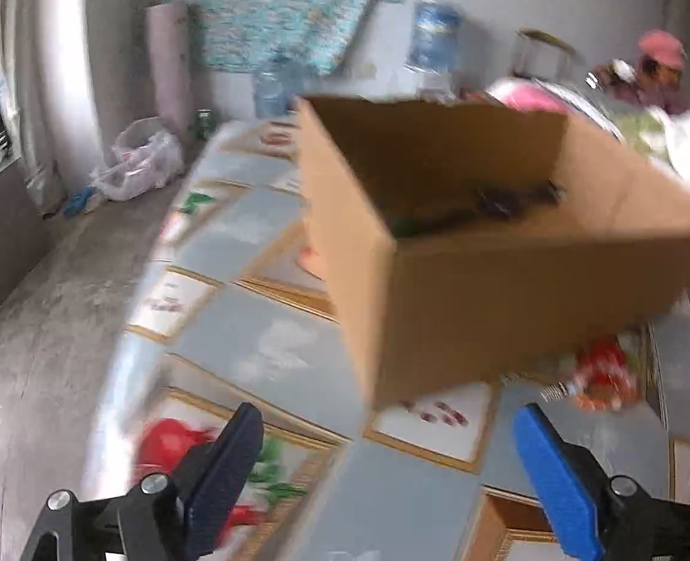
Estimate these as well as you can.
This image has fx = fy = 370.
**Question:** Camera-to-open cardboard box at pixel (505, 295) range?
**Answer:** approximately 15.4 cm

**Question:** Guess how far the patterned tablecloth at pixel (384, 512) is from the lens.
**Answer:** approximately 15.7 cm

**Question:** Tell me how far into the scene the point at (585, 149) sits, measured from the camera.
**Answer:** approximately 32.4 cm

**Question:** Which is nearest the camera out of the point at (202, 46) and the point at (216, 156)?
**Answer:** the point at (216, 156)

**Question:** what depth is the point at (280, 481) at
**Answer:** approximately 16.9 cm

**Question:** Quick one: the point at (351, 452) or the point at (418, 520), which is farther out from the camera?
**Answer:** the point at (351, 452)

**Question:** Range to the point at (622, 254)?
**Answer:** approximately 15.5 cm

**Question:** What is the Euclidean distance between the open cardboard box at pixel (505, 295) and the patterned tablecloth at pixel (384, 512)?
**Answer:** approximately 12.0 cm

